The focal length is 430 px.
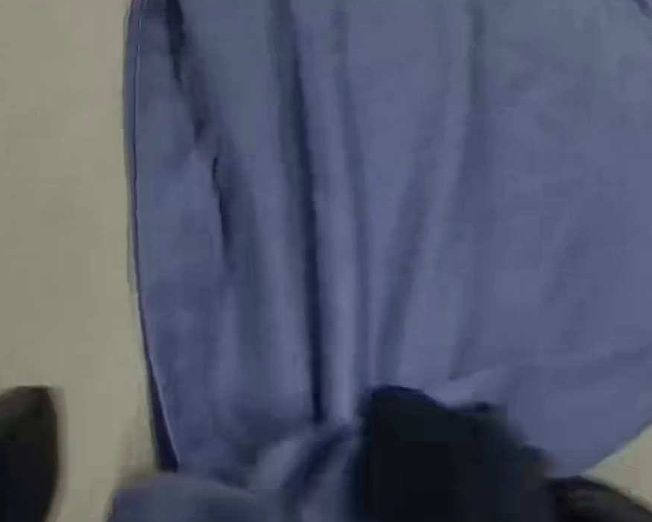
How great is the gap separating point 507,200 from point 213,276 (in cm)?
14.5

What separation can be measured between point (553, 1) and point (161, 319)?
0.382 metres

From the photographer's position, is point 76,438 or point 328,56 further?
point 328,56

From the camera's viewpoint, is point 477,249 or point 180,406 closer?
point 180,406

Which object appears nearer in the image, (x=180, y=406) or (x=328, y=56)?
(x=180, y=406)

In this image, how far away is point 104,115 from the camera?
16.6cm

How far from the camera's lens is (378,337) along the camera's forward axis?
6.57 inches

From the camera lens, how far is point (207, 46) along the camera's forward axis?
7.47 inches

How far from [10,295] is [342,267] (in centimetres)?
13.1

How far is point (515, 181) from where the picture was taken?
209 mm

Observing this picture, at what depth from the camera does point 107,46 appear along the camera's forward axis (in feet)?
0.585

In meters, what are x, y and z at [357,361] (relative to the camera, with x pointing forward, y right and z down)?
(0.160, 0.013, 0.038)

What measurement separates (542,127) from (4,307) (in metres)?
0.287

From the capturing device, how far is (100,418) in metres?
0.130

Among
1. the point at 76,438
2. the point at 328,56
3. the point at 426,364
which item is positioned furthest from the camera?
the point at 328,56

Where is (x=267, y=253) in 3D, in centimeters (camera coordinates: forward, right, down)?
(16.4, -2.2, -0.3)

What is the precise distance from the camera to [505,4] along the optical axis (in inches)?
10.58

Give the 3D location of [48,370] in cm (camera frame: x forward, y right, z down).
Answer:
(12.9, -9.7, 4.4)

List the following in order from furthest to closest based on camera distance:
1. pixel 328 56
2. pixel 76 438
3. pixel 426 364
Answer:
1. pixel 328 56
2. pixel 426 364
3. pixel 76 438

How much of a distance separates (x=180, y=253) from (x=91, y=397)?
0.064 meters

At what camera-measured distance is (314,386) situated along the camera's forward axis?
15.6 cm

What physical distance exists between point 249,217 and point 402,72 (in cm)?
12.0

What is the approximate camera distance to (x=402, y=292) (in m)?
0.174
